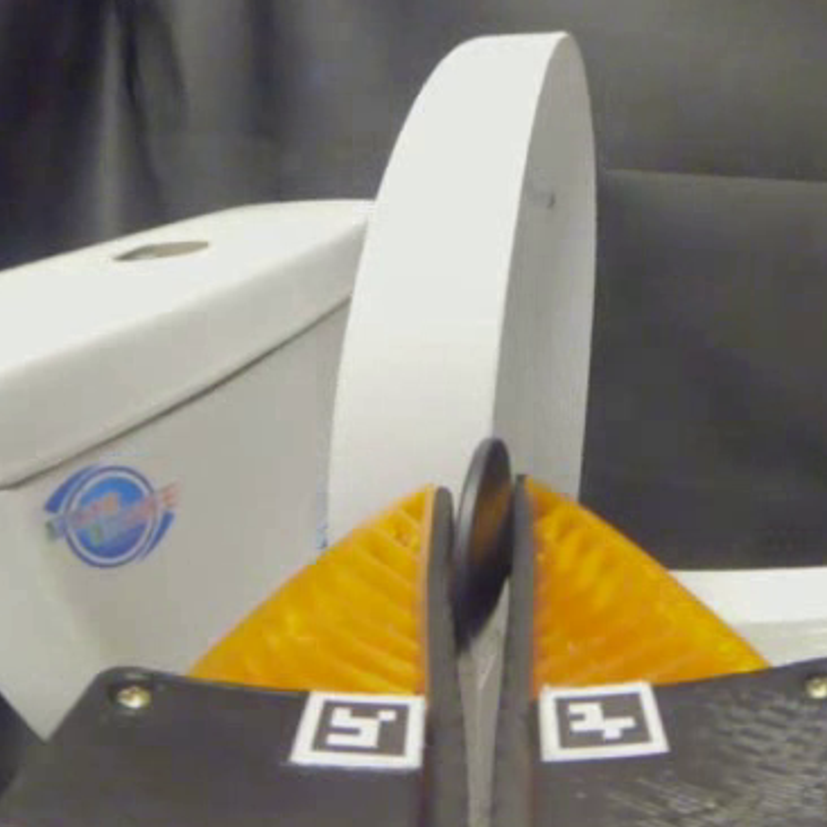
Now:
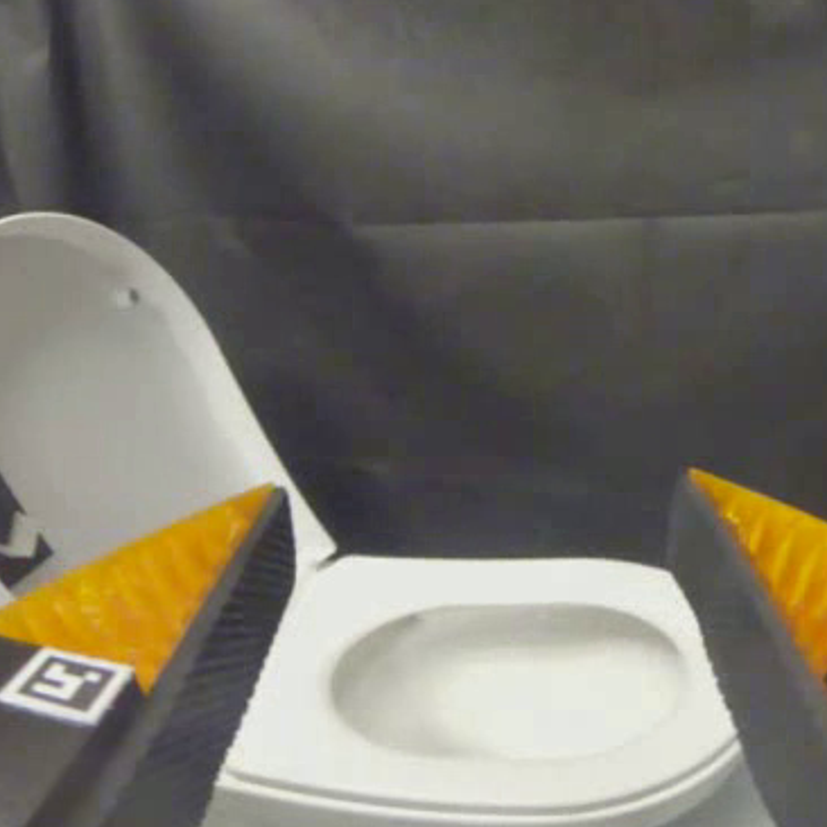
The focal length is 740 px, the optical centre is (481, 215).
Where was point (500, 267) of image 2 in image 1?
[774, 230]
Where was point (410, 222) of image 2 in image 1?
[677, 170]
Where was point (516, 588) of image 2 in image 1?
[825, 599]
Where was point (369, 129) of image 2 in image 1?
[640, 59]
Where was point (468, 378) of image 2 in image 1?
[713, 356]
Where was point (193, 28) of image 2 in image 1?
out of view
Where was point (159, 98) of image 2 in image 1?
[374, 2]
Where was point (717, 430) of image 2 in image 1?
out of view
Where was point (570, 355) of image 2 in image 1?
out of view
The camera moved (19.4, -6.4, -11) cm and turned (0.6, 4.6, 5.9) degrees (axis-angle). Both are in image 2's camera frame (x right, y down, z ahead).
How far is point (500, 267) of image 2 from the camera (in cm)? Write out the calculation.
In image 1: (774, 230)
Lens distortion: too large to triangulate
Estimated depth ≈ 76.4 cm
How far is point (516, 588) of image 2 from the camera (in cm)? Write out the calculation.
In image 1: (825, 599)
Lens distortion: too large to triangulate
Estimated depth ≈ 50.9 cm
